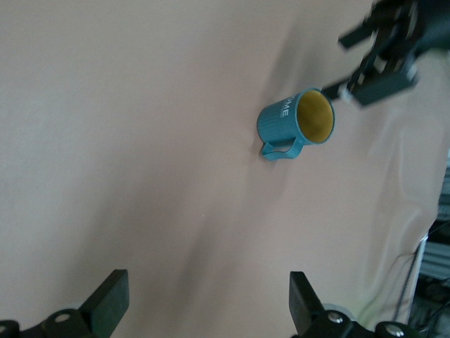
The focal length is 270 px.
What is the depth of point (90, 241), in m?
0.33
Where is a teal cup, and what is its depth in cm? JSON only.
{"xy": [290, 119], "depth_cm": 38.5}
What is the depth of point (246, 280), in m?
0.44
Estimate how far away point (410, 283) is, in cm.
66.4
